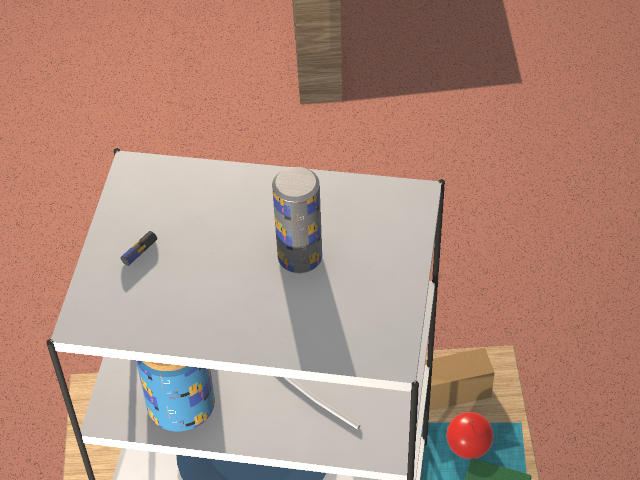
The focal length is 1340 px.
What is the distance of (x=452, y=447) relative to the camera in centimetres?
208.6

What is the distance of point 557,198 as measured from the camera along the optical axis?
138.93 inches

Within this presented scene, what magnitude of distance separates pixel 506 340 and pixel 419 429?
54.16 inches

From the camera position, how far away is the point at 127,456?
6.171 ft

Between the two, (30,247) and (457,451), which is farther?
(30,247)

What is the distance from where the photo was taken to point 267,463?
1.652 metres

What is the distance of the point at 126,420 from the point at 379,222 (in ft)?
1.334

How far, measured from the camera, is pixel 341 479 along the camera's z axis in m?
1.848

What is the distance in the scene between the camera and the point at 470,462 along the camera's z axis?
207.8 cm

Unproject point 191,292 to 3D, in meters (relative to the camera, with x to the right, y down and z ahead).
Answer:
(-0.150, 0.061, 1.560)

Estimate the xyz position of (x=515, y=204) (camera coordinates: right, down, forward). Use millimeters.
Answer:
(515, -93, 3519)

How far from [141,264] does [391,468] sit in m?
0.392

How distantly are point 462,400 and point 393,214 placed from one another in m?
0.631

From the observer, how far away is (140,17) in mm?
4043

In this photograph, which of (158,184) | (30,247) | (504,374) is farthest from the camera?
(30,247)

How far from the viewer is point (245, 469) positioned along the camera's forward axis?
185.8 cm

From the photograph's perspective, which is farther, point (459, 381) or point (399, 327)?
point (459, 381)
